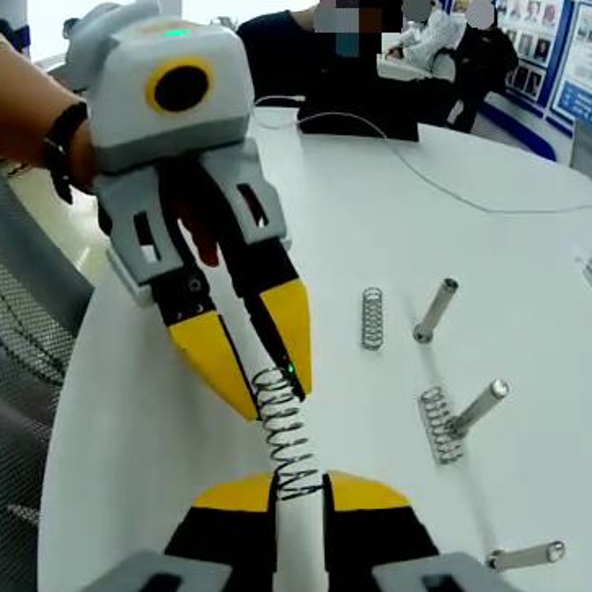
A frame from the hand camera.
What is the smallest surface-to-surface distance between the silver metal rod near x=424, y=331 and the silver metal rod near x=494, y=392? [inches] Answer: 2.7
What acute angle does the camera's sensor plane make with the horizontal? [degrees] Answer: 44
